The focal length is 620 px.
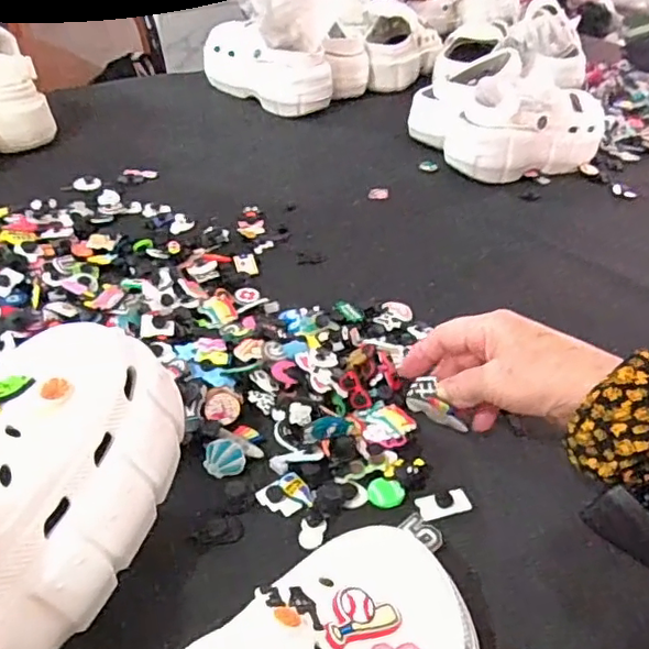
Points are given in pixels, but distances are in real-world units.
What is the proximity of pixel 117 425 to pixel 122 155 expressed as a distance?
558 mm

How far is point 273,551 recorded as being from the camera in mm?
374

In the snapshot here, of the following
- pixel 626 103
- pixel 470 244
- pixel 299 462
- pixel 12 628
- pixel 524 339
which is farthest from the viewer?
pixel 626 103

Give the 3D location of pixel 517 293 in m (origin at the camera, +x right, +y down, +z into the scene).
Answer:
(0.199, -0.032, 0.638)

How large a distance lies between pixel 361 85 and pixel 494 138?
12.91 inches

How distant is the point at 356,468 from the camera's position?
0.413 meters

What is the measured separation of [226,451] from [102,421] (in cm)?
13.3

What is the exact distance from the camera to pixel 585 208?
2.534 feet

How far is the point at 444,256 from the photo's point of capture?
2.199 ft

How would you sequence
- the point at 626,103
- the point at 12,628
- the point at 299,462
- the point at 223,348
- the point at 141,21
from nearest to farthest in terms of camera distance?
the point at 12,628 → the point at 299,462 → the point at 223,348 → the point at 626,103 → the point at 141,21

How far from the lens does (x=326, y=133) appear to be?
2.938 feet

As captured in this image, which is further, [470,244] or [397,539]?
[470,244]

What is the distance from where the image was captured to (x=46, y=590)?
0.259 metres

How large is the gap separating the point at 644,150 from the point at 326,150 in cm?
49.0

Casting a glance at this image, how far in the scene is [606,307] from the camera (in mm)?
634

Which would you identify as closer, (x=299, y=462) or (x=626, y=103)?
(x=299, y=462)

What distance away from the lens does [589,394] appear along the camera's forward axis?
1.103ft

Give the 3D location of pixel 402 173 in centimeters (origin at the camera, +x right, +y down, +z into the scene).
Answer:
(10.0, -19.5, 80.0)

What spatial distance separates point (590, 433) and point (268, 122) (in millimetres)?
706

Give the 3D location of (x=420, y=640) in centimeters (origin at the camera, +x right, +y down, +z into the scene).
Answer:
(4.0, 13.2, 25.8)

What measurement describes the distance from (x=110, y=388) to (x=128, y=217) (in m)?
0.399

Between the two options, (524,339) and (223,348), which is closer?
(524,339)

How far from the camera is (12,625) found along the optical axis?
0.245 m
